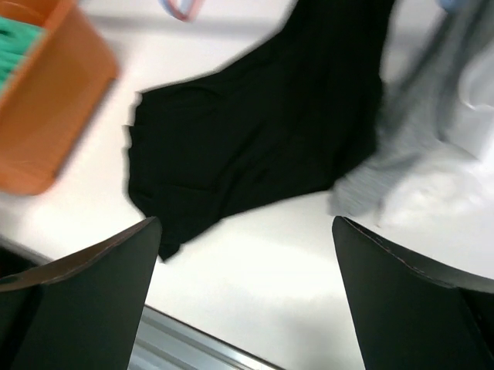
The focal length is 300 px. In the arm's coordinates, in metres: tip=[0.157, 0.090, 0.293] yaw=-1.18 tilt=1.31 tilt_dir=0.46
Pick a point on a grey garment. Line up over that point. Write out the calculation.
Grey garment: pixel (432, 131)
Spot straight below the gripper: (298, 284)
Offset right in the picture ≈ 0.149 m
Offset up in the picture ≈ 0.122 m
Picture right, in the arm's axes = (cos(yaw), sin(yaw)) = (cos(-1.18), sin(-1.18)) = (0.381, -0.925)
Picture up, in the arm's axes = (-sin(yaw), cos(yaw)) = (0.925, 0.381)
Move = offset right × picture right + offset up × picture up = 0.149 × (0.381, -0.925) + 0.122 × (0.925, 0.381) = (0.170, -0.091) m
Target = tip + move = (0.157, 0.090) + (0.170, -0.091) = (0.327, -0.001) m
Distance to move = √(0.170² + (-0.091)²) = 0.193 m
Lined up before the move (within 0.02 m)? 0.193 ≥ 0.02, so no
